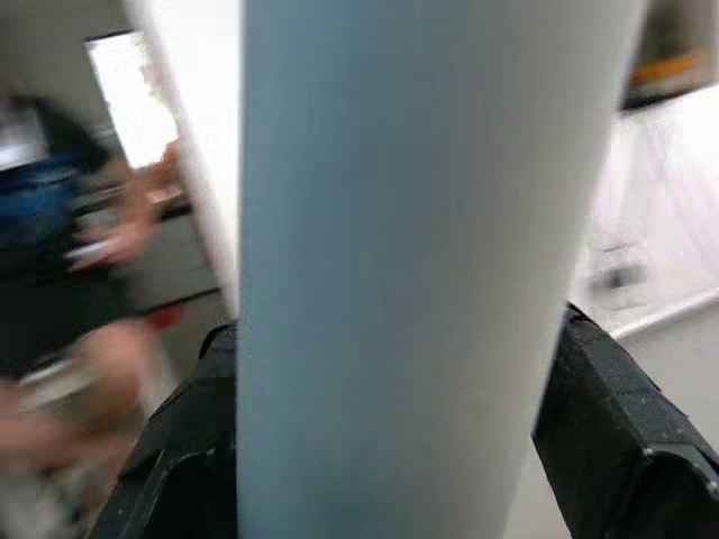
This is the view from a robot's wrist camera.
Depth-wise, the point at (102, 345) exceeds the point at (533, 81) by 0.845 m.
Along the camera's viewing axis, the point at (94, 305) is 0.966 m out.
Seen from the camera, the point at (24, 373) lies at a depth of 0.930 m.
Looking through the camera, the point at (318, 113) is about 0.038 m away.
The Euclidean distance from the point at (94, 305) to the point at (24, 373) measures 0.191 m.
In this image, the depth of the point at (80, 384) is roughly 0.861 m.
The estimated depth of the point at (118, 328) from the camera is 0.914 m.
